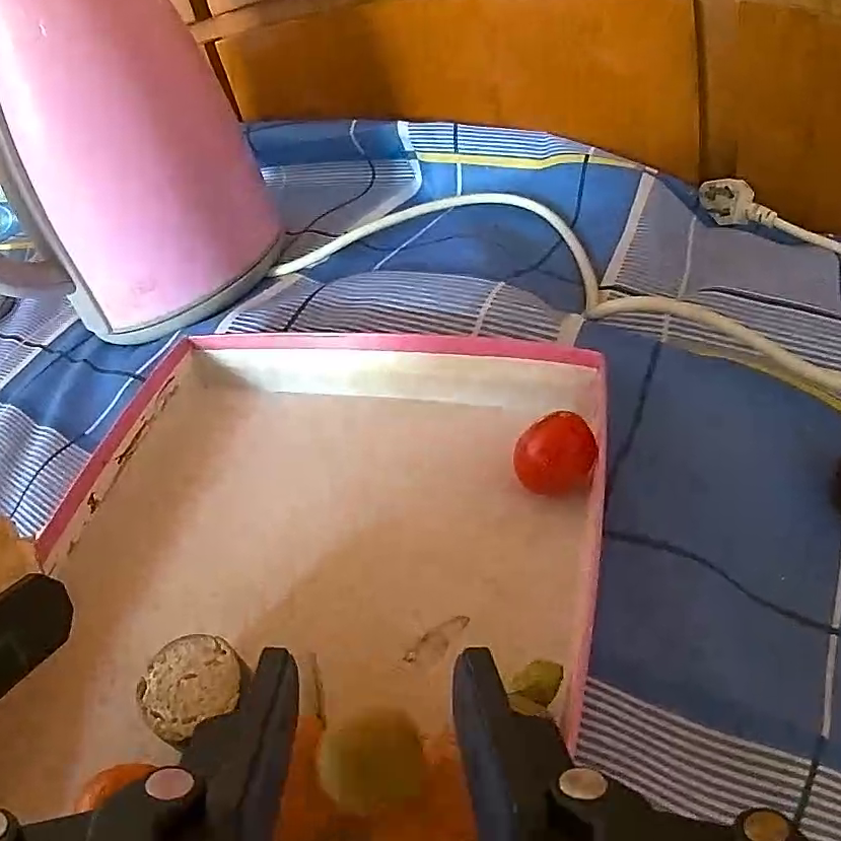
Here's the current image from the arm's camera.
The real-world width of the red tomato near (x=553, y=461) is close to 2.8 centimeters.
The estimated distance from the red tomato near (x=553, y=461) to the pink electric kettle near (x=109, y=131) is 26.4 centimeters.
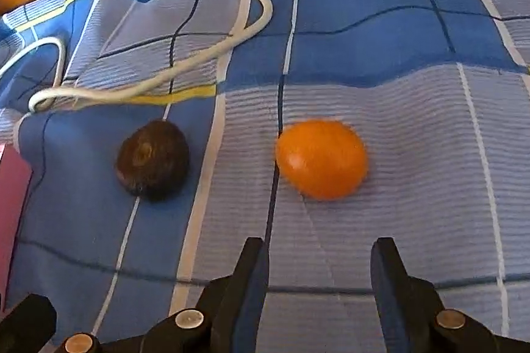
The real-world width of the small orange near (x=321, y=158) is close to 3.8 centimeters.
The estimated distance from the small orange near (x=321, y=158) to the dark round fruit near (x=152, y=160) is 8.3 centimeters.
